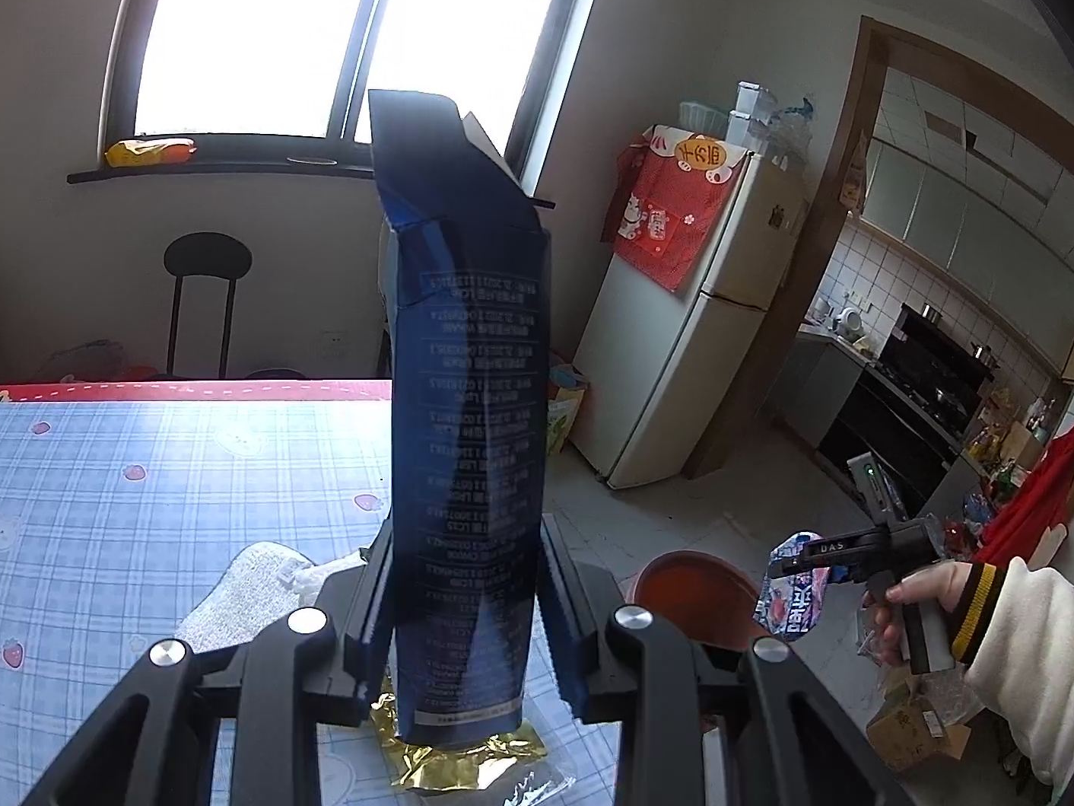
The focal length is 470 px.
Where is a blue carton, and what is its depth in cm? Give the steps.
Location: (468, 401)
Endpoints: (392, 419), (545, 413)
Size in the image = √((545 − 392)² + (419 − 413)²) = 153 px
Physical size ≈ 3.2 cm
Depth = focal length × physical size ÷ size in the image = 470 × 3.2 ÷ 153 = 9.8 cm
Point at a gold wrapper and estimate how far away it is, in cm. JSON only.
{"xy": [468, 769], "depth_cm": 25.4}
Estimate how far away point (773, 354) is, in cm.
169.7
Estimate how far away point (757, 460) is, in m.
2.332
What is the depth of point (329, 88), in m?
1.110
